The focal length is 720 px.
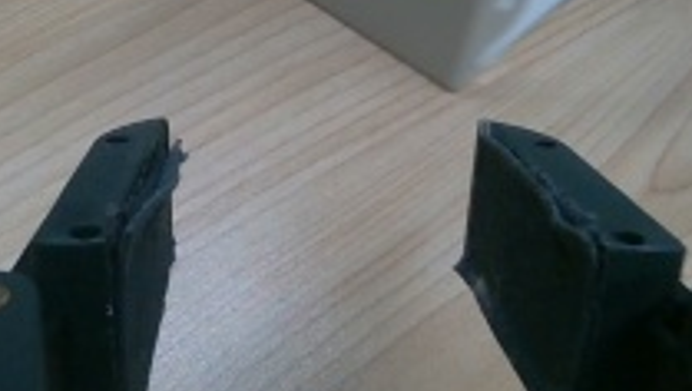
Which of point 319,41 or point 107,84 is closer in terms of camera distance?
point 107,84

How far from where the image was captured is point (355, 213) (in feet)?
0.540

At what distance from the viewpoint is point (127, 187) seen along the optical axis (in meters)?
0.081

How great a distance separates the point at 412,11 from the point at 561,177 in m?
0.114

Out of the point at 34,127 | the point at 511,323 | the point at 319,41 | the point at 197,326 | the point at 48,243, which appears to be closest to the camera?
the point at 48,243

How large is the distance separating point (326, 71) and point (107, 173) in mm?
115

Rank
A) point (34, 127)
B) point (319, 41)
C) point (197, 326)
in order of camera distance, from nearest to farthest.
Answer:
point (197, 326) → point (34, 127) → point (319, 41)

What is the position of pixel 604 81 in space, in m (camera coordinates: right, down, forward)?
(0.069, -0.031, 0.203)

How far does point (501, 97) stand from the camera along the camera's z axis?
0.194m

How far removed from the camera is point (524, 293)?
90 mm

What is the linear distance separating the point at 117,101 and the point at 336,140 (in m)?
0.056

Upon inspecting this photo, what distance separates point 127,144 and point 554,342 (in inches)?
2.23

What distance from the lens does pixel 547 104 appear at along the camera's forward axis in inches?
7.68

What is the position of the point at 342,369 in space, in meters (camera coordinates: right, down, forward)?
(-0.001, 0.033, 0.142)

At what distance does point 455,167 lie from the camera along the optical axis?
0.582ft

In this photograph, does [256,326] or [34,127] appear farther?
[34,127]

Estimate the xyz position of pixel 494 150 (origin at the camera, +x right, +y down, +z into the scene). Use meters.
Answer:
(0.019, -0.006, 0.096)

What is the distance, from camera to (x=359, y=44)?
20.0cm

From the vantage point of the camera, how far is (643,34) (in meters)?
0.217

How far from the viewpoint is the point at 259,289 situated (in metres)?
0.150

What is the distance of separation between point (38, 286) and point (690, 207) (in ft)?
0.510

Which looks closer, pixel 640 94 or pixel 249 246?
pixel 249 246

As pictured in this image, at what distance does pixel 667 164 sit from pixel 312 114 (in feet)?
0.286
